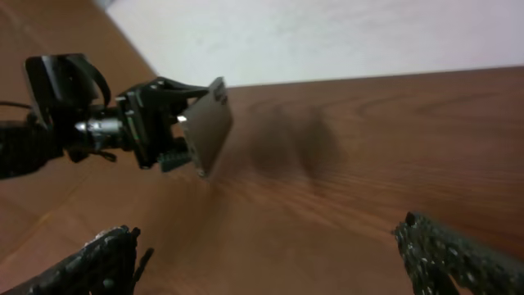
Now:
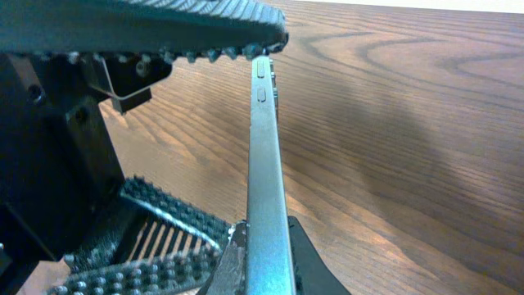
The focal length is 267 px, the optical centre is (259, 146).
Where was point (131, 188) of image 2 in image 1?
moved
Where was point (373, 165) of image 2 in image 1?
[374, 182]
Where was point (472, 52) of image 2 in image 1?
[436, 97]
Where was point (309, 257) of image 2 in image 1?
on the gripper
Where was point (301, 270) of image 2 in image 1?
on the gripper
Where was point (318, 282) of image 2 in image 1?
on the gripper
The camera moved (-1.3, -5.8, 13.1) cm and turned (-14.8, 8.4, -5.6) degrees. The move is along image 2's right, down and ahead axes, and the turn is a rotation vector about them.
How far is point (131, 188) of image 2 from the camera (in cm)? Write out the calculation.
Match in image 1: it moved, so can't triangulate
Estimated depth ≈ 13.1 cm
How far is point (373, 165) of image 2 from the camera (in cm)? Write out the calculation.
Match in image 1: (374, 182)
Lens distortion: small
Corrected for the turn = (374, 182) rotated by (14.8, -8.4, 5.6) degrees = (329, 121)
Disparity in x = 329 − 373 = -44 px
Pixels from centre = 329 − 259 = 70 px
Depth = (focal length × move right − pixels from centre × move ahead) / disparity = (267 × (-1.3) − 70 × 13.1) / (-44) = (-347.1 − 917) / (-44) = -1264.1 / (-44) = 28.7 cm
